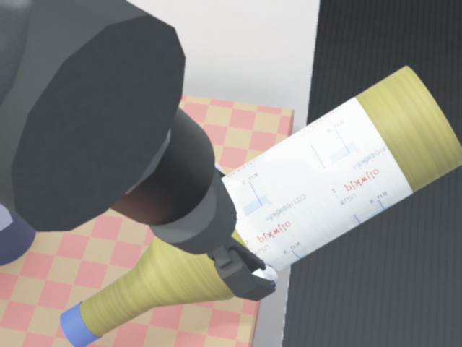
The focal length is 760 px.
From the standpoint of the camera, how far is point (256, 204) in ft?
1.634

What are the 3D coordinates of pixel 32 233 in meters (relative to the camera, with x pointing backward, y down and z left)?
(-0.622, 0.049, 0.162)

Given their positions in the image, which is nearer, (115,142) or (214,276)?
(115,142)

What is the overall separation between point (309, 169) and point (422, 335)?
3.687 feet

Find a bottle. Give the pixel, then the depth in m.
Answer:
[294, 199], 0.493 m

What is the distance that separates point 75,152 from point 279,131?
0.448 metres

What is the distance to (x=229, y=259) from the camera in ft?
1.375

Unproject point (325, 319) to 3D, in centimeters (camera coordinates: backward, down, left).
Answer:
(-153.8, 29.5, -19.0)

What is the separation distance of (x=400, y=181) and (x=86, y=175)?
268mm

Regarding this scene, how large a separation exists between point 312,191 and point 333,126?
1.81 inches

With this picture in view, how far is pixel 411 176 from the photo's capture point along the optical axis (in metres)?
0.491

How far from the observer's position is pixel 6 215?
0.572 m

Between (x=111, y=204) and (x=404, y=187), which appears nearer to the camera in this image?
(x=111, y=204)

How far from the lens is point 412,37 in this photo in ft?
6.584

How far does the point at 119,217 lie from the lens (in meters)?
0.647

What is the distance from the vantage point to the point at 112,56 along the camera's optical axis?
0.252 m

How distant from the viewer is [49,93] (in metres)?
0.235
